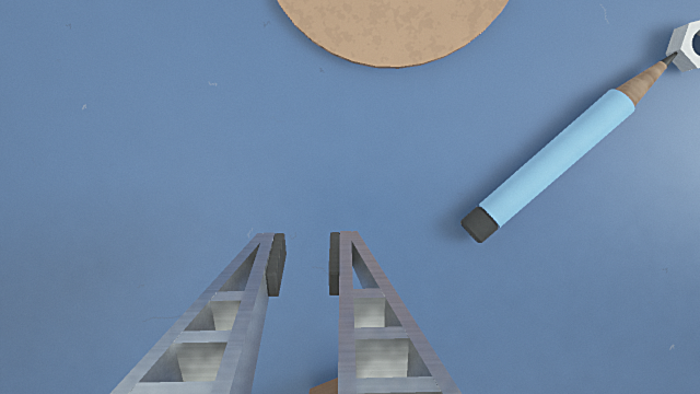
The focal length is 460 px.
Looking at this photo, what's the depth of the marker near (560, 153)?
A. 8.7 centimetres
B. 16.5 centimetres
B
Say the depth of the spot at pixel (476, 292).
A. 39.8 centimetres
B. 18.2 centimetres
B
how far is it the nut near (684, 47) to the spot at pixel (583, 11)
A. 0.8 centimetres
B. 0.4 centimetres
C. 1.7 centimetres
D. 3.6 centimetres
D
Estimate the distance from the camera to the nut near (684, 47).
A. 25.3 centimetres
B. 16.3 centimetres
B
